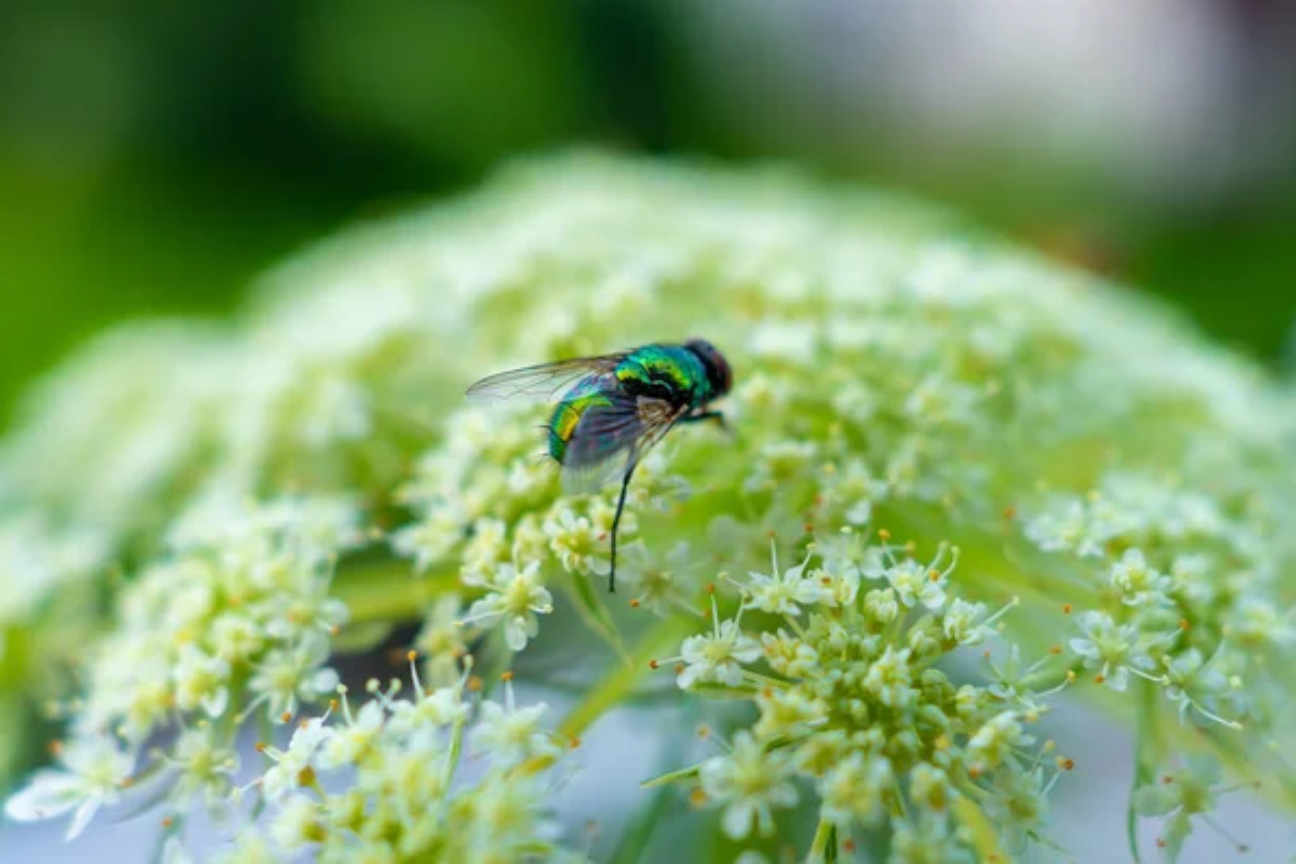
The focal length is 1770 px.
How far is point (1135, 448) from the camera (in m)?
0.089
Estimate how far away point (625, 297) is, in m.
0.085
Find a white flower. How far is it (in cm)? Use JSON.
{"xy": [748, 785], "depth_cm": 6.3}
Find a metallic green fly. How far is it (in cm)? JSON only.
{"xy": [616, 409], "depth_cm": 7.2}
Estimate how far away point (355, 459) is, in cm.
9.0
